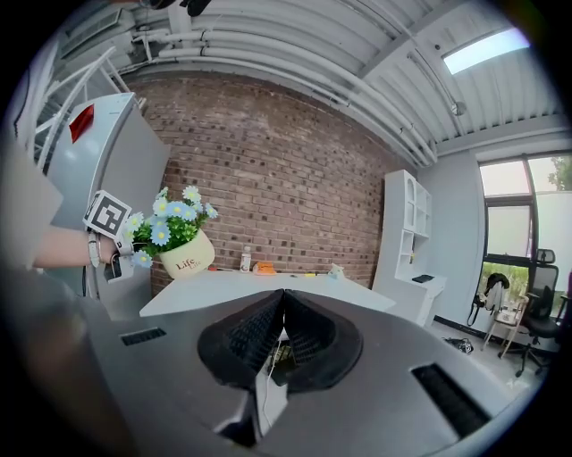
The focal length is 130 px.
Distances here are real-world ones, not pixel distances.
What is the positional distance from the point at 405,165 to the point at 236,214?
2559 millimetres

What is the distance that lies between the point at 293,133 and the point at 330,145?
1.266 feet

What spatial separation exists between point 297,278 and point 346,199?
87.6cm

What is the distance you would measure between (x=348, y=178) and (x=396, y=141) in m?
1.141

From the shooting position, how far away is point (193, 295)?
46.8cm

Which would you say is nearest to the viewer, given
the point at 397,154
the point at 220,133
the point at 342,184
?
the point at 220,133

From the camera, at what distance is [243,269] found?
86.7 centimetres

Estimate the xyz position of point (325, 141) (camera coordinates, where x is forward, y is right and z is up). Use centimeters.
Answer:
(115.7, 38.2, 83.6)

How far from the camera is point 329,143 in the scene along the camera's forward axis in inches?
46.08

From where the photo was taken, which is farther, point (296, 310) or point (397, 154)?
point (397, 154)

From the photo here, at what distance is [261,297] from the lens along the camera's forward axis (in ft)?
0.314

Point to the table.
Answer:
(268, 287)

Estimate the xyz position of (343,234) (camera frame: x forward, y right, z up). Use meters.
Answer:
(1.243, 0.551, -0.067)

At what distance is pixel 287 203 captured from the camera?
1.057 meters

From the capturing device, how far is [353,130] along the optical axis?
4.193 feet

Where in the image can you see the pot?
(185, 255)

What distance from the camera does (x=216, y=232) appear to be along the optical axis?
899 mm

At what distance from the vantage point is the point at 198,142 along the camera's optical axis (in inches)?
32.28

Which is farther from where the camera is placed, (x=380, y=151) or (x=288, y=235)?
(x=380, y=151)
